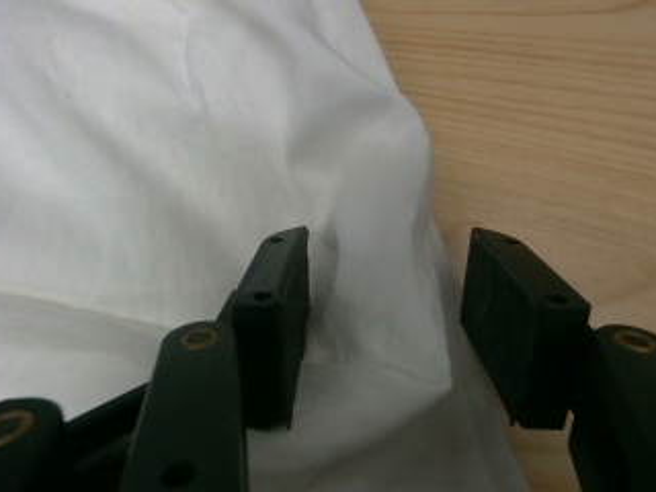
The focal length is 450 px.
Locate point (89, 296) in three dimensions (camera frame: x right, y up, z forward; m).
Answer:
(-0.056, -0.012, 0.107)

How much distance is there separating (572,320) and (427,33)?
0.378 ft

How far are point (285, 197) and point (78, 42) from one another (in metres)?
0.101

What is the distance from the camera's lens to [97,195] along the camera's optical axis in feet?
0.394

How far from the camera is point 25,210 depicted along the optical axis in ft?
0.394

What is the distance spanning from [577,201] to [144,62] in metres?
0.139

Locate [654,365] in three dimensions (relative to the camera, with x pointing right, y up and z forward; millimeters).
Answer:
(46, -17, 61)

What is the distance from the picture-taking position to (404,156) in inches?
4.31

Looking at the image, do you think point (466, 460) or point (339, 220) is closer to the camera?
point (466, 460)

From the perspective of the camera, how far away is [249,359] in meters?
0.075

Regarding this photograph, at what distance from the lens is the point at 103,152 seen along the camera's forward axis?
12.7cm

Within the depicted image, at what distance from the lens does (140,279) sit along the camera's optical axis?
106 mm

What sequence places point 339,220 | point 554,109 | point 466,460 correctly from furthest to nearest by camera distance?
point 554,109 > point 339,220 > point 466,460

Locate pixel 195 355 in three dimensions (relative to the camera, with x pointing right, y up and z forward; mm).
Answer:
(-19, -16, 66)

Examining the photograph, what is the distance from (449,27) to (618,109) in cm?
5.9

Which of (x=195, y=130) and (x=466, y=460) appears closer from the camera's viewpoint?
(x=466, y=460)

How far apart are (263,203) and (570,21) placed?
0.122 m

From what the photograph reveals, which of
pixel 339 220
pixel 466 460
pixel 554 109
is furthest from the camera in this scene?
pixel 554 109

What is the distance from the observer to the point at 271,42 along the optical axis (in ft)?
0.461

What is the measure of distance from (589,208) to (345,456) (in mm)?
92

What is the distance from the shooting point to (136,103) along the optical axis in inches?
5.37

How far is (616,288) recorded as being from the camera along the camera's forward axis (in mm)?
110

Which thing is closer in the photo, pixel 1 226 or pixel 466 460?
pixel 466 460
